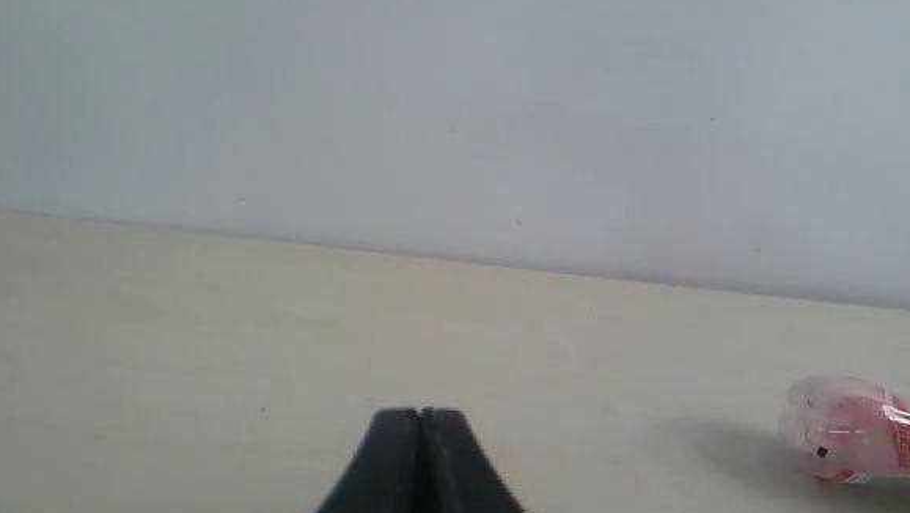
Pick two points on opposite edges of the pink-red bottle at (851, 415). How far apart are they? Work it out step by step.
Actual size ≈ 6.7 cm
Opposite edges: (851, 376), (851, 483)
Size in pixels = 483 − 376 = 107 px
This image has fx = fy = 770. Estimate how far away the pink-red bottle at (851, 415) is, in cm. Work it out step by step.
Distance = focal length × actual size ÷ size in pixels = 770 × 6.7 ÷ 107 = 48.2 cm
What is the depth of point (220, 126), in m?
0.64
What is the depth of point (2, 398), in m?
0.44
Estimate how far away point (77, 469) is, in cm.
40.2
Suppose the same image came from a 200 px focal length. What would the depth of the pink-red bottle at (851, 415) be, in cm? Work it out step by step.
Distance = focal length × actual size ÷ size in pixels = 200 × 6.7 ÷ 107 = 12.5 cm
